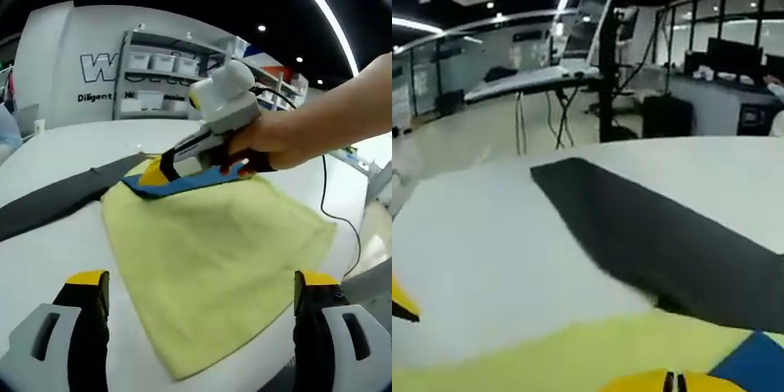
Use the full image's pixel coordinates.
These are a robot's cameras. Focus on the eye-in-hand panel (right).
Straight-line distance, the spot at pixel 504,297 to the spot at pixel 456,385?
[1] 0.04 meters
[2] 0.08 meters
2
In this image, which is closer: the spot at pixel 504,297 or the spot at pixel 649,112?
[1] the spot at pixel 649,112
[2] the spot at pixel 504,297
2
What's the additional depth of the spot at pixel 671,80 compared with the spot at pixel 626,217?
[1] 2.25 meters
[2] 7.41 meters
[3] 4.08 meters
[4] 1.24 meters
1
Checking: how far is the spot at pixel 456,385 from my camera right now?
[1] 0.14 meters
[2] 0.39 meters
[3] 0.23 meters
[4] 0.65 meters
1
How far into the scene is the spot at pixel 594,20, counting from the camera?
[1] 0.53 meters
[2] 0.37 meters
1
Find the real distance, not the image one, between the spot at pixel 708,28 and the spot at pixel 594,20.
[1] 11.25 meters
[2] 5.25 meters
2
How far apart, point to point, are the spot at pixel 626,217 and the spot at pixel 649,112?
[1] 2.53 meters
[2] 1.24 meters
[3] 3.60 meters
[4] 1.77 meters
1
